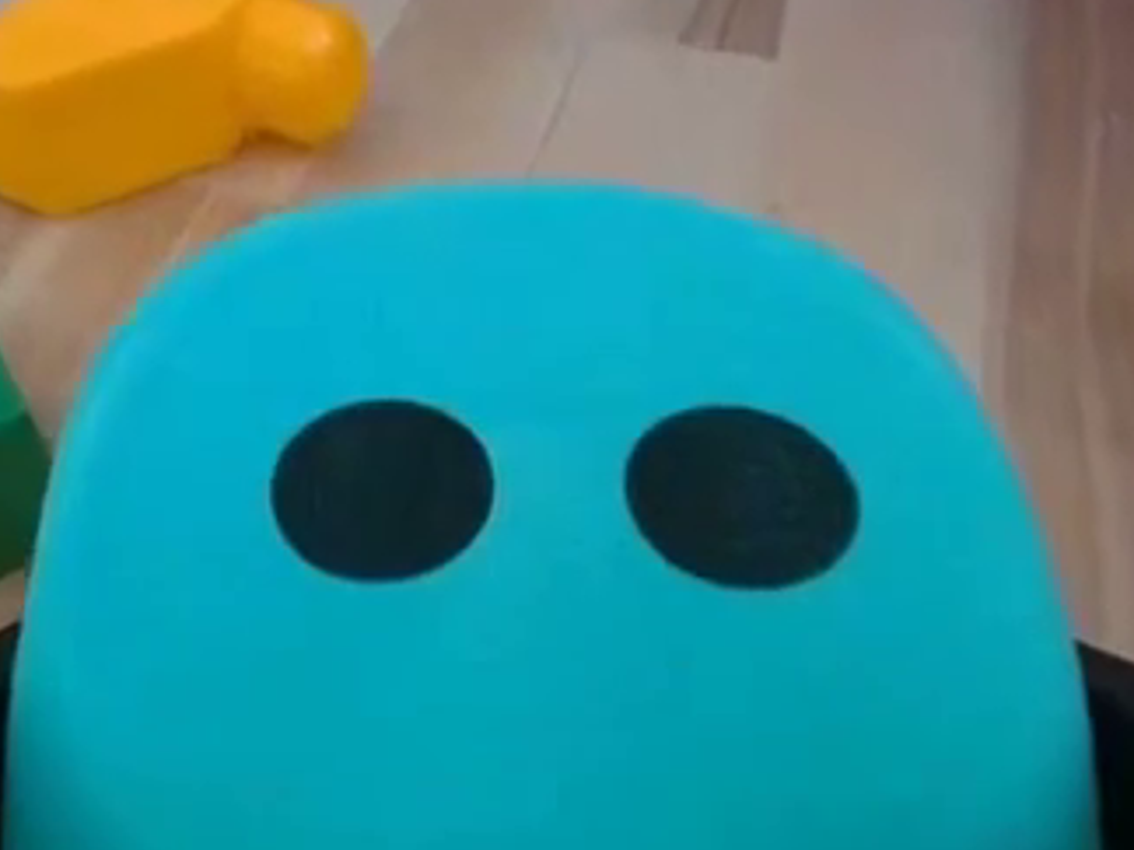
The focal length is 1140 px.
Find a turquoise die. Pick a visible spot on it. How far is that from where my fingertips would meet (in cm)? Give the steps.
Where the fingertips would meet: at (528, 660), depth ≈ 11.0 cm
Turquoise die: at (537, 522), depth ≈ 7.4 cm
Ahead = object depth - fingertip depth = 7.4 - 11.0 = -3.6 cm
Right of the fingertips ≈ -0.3 cm
Down from the fingertips ≈ -1.5 cm
Straight-line distance = √(ahead² + right² + down²) = √((-3.6)² + (-0.3)² + (-1.5)²) = 3.9 cm
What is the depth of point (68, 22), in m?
0.213
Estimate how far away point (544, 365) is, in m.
0.081
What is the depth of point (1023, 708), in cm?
7.0
